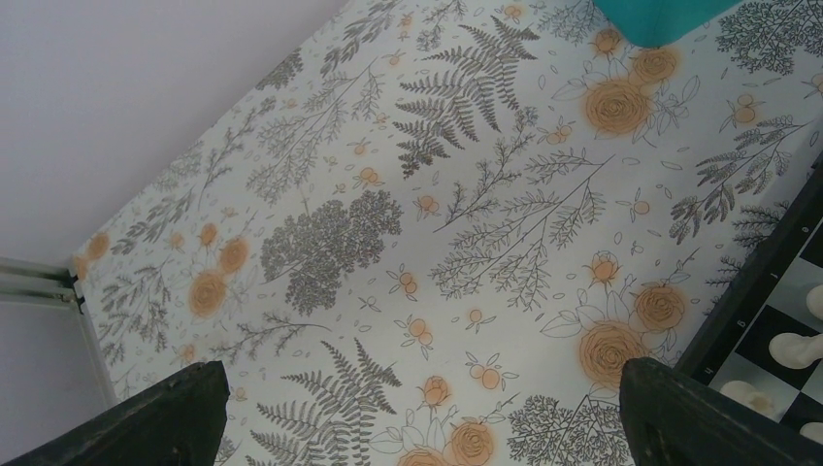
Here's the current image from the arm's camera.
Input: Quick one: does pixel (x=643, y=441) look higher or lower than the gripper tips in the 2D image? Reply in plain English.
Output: In the 2D image, pixel (x=643, y=441) appears lower than the gripper tips.
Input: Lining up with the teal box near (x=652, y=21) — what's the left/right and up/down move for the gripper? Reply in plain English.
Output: 6.2 in to the right and 3.2 in up to line up with the teal box.
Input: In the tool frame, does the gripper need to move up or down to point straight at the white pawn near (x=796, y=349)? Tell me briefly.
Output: Shift down.
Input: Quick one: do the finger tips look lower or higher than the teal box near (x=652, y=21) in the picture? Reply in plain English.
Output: The finger tips are lower in the picture.
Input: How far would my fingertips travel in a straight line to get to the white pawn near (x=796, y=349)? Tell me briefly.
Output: The gap is 9.1 in.
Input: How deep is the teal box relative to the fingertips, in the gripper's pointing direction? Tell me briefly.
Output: Roughly 9.7 in ahead of the tips.
